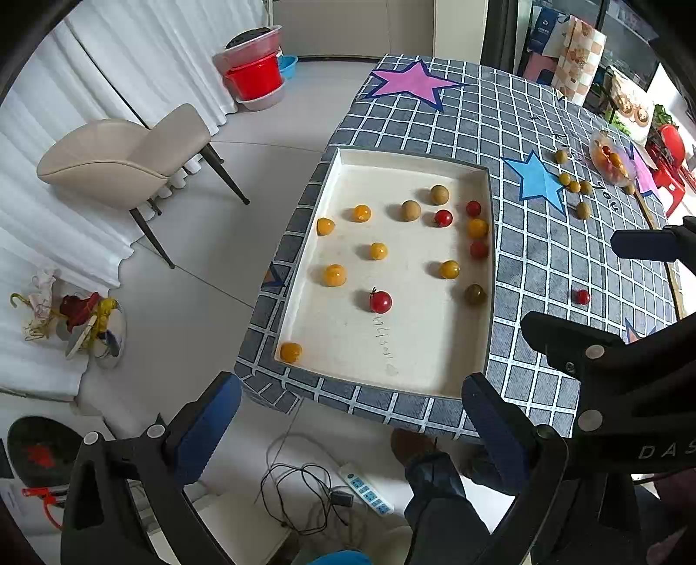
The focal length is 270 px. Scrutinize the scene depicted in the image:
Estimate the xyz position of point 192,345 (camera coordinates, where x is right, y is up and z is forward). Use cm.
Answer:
(-62.3, -19.2, 91.0)

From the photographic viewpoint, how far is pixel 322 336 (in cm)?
28.8

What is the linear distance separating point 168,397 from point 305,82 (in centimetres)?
195.1

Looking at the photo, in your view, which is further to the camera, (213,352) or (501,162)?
(213,352)

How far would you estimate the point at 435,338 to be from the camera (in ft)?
0.897

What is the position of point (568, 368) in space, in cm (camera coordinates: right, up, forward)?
(8.0, -2.6, 7.2)

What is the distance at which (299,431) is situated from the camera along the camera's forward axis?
2.555 ft

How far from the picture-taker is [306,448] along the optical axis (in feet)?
2.487

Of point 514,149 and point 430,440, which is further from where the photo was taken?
point 430,440

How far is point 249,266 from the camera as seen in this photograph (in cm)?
97.0

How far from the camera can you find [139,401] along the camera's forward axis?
0.872 metres

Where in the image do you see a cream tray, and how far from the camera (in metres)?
(435, 383), 0.260 metres

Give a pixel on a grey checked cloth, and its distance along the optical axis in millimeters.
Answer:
[544,261], 283 millimeters

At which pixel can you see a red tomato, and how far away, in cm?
(381, 301), 27.2 cm

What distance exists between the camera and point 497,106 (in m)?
0.379

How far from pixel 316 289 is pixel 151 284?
1.171 meters

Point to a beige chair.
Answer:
(131,152)

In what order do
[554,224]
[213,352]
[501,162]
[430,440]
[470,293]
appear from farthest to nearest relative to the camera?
[213,352] > [430,440] > [501,162] > [554,224] > [470,293]

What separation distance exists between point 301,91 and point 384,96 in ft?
4.349

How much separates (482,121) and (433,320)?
37.7 centimetres

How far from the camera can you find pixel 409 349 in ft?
0.895
